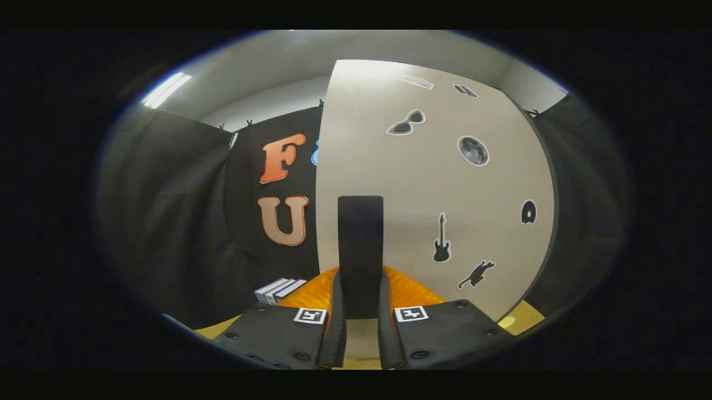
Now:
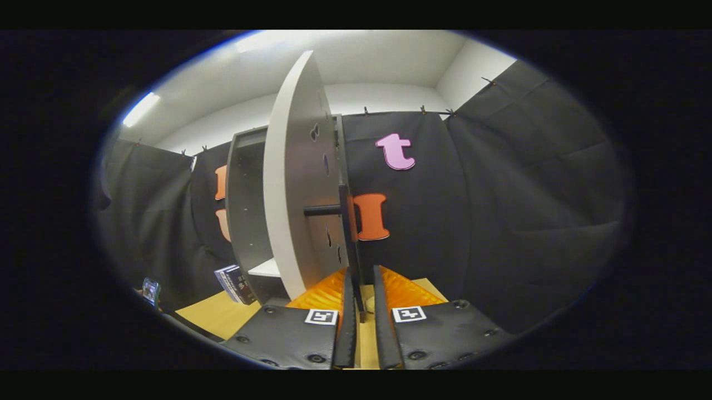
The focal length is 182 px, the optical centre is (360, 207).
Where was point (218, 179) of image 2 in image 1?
[267, 158]
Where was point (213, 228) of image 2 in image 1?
[252, 220]
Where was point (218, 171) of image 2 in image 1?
[267, 147]
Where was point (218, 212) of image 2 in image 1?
[261, 200]
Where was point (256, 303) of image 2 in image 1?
hidden
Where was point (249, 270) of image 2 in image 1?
hidden
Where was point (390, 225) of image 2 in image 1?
hidden
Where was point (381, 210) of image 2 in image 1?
hidden
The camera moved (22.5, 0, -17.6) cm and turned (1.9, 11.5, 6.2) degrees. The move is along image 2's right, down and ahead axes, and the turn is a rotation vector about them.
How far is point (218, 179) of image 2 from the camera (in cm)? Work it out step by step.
Match in image 1: (267, 158)
Lens distortion: too large to triangulate
Depth by eye ≈ 94.4 cm
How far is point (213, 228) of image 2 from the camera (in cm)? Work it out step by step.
Match in image 1: (252, 220)
Lens distortion: too large to triangulate
Depth by eye ≈ 93.8 cm
